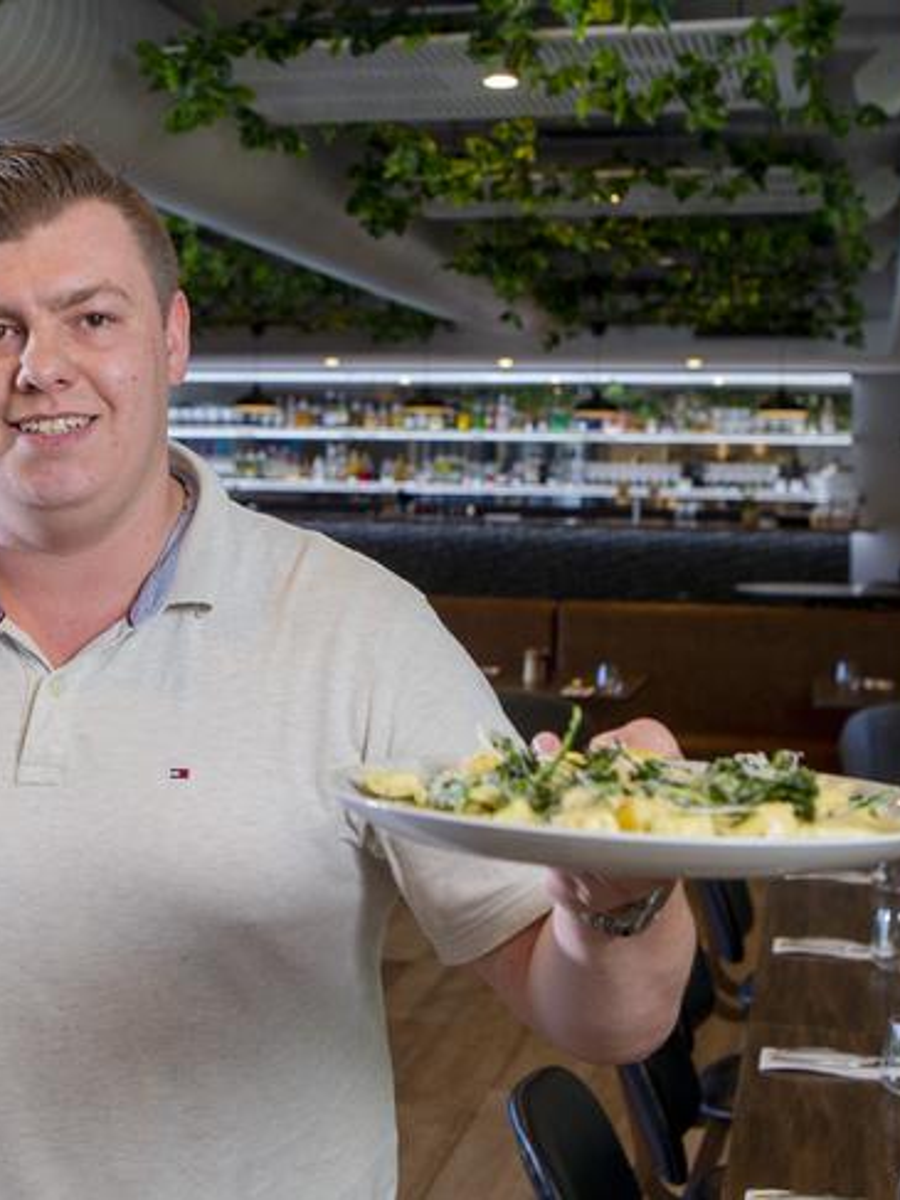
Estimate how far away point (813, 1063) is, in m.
3.164
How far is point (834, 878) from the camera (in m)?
4.760
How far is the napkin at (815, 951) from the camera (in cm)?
399.6
